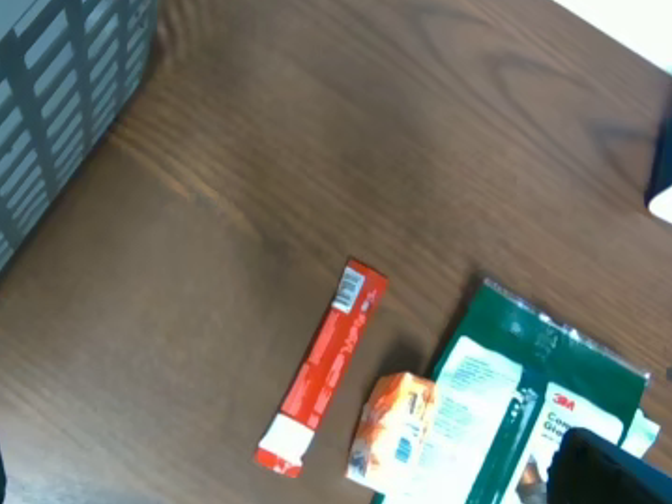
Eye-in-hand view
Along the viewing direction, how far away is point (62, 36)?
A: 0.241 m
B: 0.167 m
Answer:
A
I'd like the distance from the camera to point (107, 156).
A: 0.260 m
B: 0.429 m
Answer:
B
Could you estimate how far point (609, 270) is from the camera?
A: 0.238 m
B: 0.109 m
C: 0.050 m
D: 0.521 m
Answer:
D
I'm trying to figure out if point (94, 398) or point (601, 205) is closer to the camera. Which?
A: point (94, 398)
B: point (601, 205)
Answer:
A
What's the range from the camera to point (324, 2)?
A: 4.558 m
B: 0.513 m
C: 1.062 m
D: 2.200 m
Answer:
B
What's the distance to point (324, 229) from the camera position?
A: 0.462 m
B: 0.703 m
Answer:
A
